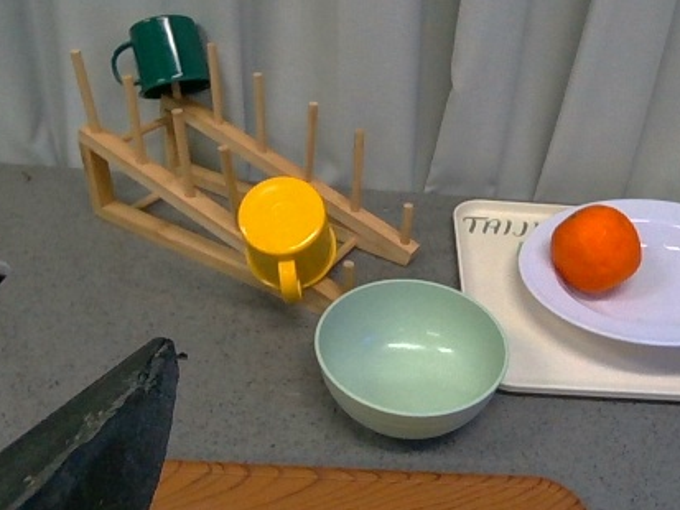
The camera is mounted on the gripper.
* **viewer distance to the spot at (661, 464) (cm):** 44
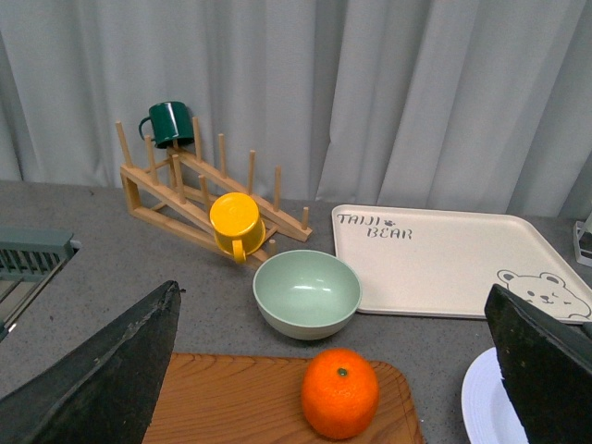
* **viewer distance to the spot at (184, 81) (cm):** 65
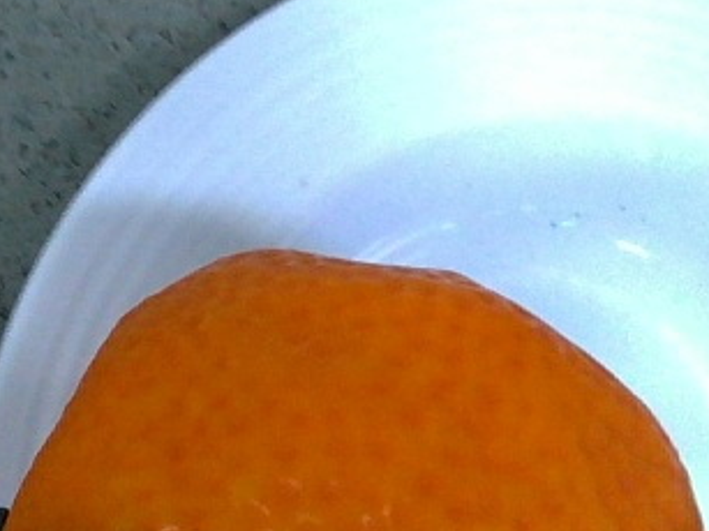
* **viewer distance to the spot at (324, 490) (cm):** 7
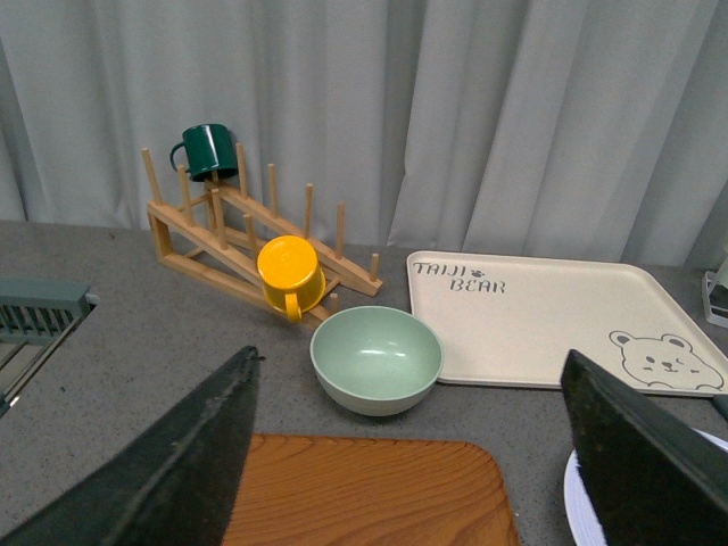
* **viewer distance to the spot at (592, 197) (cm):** 70
